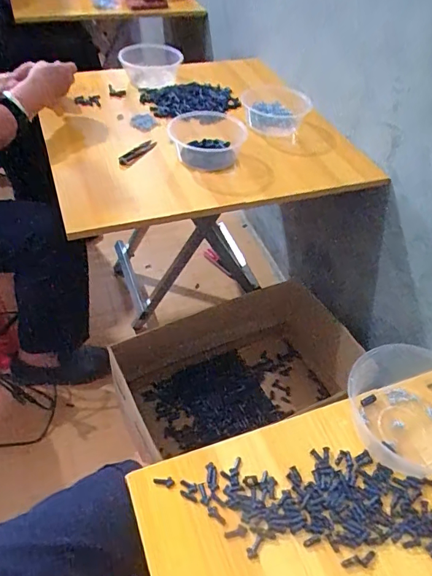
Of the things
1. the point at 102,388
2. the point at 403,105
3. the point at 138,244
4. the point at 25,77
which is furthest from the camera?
the point at 138,244

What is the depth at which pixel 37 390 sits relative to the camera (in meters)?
1.096

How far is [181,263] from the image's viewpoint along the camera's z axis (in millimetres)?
1152

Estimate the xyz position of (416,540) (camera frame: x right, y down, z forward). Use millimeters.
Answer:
(187, 235, 425)

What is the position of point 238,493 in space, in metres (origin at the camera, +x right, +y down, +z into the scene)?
(0.022, 0.202, 0.448)

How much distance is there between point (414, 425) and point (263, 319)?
25.21 inches

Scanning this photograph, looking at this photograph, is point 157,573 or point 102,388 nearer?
point 157,573

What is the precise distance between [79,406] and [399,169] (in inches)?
34.11

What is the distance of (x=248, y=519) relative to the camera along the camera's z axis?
43.3 cm

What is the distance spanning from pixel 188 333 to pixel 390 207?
1.766ft

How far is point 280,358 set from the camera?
3.771 feet

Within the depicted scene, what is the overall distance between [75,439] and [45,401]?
121mm

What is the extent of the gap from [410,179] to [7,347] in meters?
0.947

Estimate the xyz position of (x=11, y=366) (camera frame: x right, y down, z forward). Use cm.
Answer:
(-49.1, 18.8, 109.2)

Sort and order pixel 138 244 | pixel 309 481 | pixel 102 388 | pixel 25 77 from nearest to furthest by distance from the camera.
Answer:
1. pixel 309 481
2. pixel 25 77
3. pixel 102 388
4. pixel 138 244

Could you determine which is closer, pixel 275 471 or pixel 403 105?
pixel 275 471

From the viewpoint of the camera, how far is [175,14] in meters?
1.434

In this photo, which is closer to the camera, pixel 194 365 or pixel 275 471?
pixel 275 471

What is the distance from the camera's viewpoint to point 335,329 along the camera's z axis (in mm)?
1126

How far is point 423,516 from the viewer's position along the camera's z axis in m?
0.438

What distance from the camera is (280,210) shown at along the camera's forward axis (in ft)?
4.559

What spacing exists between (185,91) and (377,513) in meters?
0.950

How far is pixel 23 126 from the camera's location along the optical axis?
34.44 inches
